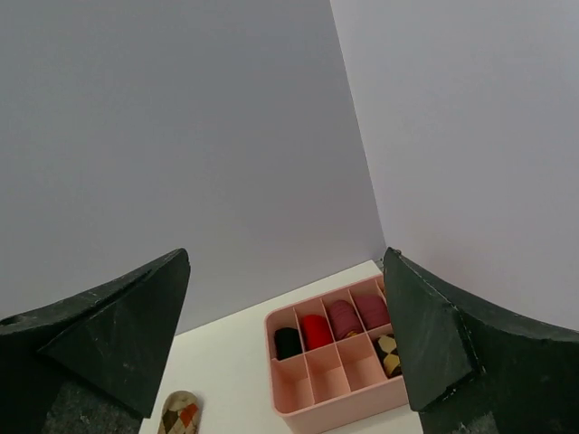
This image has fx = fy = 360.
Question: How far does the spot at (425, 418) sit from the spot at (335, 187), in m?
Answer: 0.717 m

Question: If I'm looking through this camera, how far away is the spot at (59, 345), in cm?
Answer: 7.0 cm

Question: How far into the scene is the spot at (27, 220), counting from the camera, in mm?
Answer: 682 mm

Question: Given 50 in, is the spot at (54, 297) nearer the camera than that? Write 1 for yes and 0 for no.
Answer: 1

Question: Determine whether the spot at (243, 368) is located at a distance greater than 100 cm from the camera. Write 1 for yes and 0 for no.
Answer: 0

